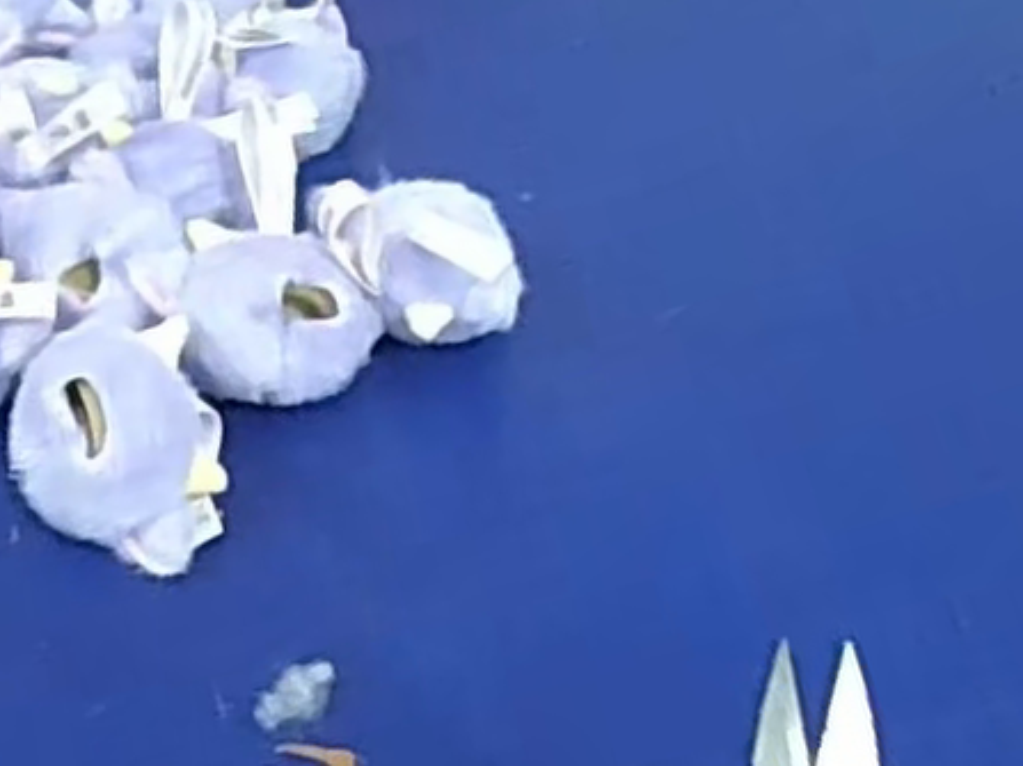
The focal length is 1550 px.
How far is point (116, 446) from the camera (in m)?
0.404
